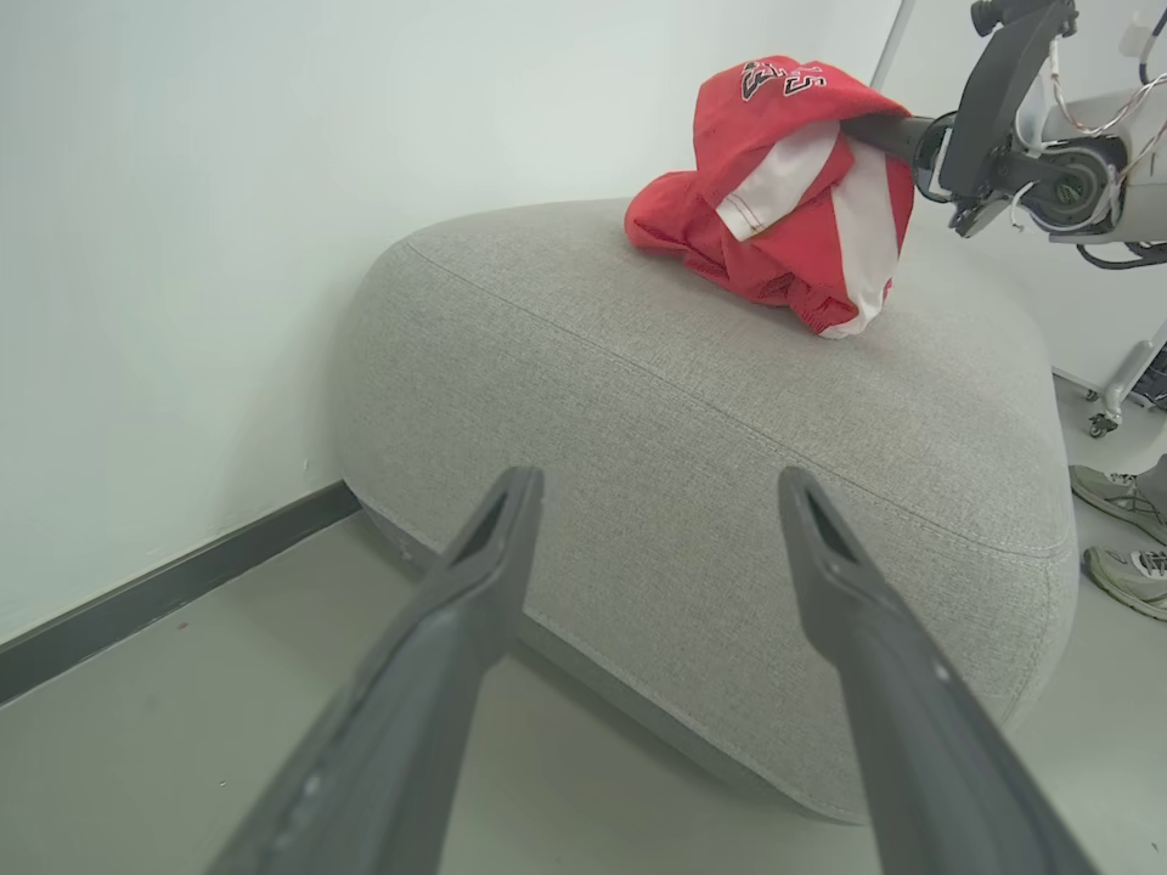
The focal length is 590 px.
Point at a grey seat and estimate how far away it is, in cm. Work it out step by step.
Position in the image: (700, 402)
Endpoints: (415, 232), (1058, 661)
Apparent span = sqrt((1058 - 415)^2 + (661 - 232)^2) = 773 px
True span: about 51.5 cm
Distance from the camera = focal length * true span / apparent span = 590 * 51.5 / 773 = 39.3 cm
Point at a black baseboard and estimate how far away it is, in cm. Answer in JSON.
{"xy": [117, 608], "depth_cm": 43.8}
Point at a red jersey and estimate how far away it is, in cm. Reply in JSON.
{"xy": [799, 182], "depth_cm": 35.2}
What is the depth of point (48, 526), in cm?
37.2
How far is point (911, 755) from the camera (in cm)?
7.6
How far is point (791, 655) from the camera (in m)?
0.354
